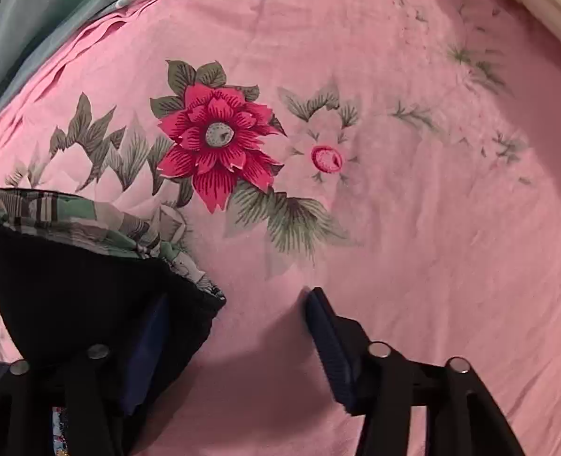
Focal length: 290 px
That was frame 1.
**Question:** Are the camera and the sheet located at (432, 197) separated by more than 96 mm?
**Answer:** Yep

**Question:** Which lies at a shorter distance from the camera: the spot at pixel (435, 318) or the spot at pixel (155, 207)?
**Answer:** The spot at pixel (435, 318)

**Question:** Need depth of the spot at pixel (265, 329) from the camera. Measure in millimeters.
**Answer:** 110 mm

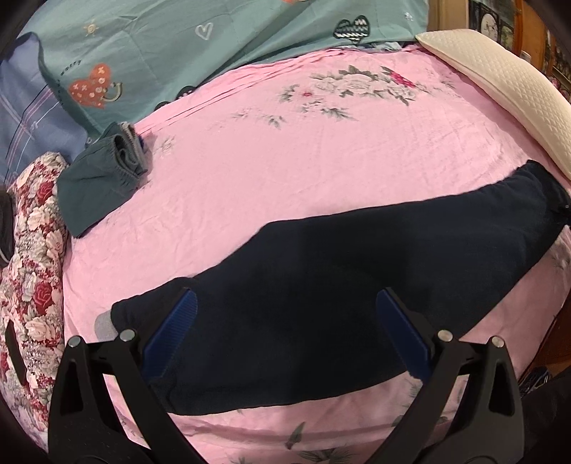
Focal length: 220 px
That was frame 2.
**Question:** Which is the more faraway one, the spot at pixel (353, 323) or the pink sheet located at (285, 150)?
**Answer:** The pink sheet located at (285, 150)

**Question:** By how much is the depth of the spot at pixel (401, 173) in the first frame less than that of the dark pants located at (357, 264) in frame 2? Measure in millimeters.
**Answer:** 63 mm

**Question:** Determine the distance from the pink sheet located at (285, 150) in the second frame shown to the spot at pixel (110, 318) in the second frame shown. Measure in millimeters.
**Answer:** 331 mm

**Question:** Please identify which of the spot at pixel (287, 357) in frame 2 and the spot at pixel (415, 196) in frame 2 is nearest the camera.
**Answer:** The spot at pixel (287, 357) in frame 2

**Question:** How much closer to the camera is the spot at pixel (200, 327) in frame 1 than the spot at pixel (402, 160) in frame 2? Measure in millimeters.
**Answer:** 162 mm

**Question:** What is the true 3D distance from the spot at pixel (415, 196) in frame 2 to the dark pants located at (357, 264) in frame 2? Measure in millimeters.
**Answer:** 129 mm

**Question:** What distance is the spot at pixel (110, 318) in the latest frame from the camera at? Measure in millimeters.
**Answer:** 176 mm

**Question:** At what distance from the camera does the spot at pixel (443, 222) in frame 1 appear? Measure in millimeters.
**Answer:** 119 mm

